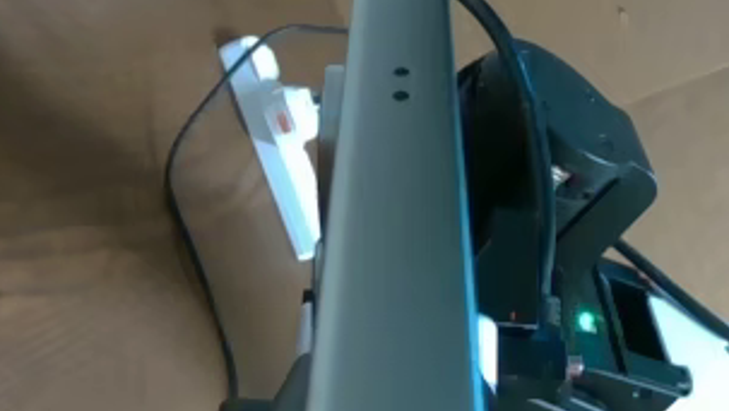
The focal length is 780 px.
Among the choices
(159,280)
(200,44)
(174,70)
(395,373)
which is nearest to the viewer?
(395,373)

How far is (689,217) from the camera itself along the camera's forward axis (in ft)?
3.289

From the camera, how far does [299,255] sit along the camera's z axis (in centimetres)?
71.9

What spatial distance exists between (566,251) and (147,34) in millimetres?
442

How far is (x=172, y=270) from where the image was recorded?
20.97 inches

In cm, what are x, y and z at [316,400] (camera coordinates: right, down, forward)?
(-0.4, 1.7, 7.1)

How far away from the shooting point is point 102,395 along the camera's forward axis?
0.435 meters

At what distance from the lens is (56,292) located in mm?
426

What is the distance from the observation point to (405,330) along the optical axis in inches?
2.98

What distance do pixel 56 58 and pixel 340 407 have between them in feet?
1.538

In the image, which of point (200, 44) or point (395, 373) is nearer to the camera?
point (395, 373)

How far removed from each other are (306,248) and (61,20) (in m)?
0.301

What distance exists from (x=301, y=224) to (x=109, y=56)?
0.242 metres

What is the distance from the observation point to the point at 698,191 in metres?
0.993

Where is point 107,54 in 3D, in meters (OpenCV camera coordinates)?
(-0.176, -0.105, 0.539)

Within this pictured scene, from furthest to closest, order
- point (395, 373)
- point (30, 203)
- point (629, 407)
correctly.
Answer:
point (30, 203) → point (629, 407) → point (395, 373)

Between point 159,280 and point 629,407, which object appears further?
point 159,280

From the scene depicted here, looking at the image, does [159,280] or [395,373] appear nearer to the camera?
[395,373]

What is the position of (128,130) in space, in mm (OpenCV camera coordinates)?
(-158, -51, 535)

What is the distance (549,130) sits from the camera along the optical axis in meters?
0.229

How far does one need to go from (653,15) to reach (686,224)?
277mm

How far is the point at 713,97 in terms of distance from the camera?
3.181 feet

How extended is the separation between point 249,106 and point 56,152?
0.261m
